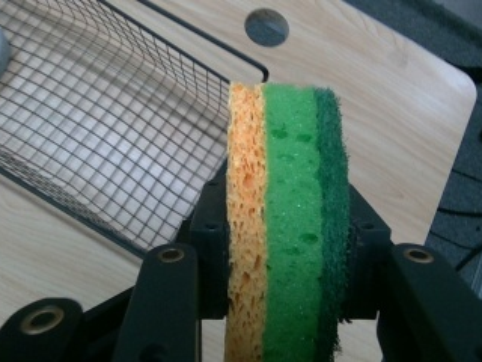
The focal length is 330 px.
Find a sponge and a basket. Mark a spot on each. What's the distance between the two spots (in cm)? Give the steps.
Sponge: at (286, 177), depth ≈ 7.4 cm
Basket: at (97, 124), depth ≈ 30.2 cm
Offset in the image plane ≈ 15.7 cm
Depth offset = 30.2 − 7.4 = 22.8 cm
Straight-line distance = √(offset in the image plane² + depth offset²) = √(15.7² + 22.8²) = 27.7 cm
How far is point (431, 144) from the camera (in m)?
0.352
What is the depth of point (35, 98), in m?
0.300
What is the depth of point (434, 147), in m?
0.352
